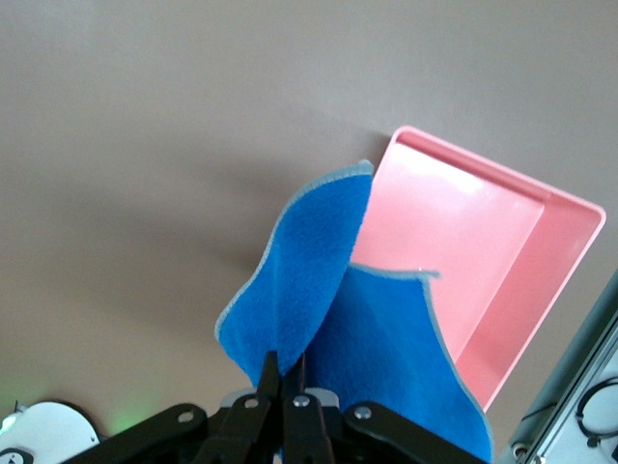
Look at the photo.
Q1. Say which is nearer to the lens: the pinched cloth @ x=328, y=291 or the surface at x=437, y=53.
A1. pinched cloth @ x=328, y=291

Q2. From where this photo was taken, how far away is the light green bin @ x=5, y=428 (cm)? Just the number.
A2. light green bin not visible

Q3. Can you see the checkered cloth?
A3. no

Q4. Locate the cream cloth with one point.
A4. not in view

